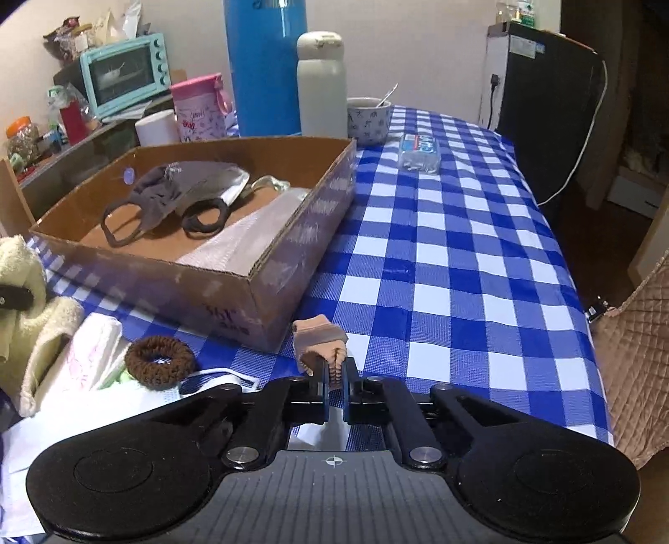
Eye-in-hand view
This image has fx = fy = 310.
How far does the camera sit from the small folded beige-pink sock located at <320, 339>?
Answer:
15.6 centimeters
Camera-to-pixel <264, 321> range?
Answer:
17.7 centimeters
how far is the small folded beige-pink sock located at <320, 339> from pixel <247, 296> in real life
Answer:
4.4 centimeters
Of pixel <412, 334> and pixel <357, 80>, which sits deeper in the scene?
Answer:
pixel <357, 80>
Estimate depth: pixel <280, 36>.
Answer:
32.2 centimeters
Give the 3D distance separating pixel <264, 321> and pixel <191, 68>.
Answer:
140.6 centimeters
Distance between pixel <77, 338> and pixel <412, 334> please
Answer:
25.0 centimeters
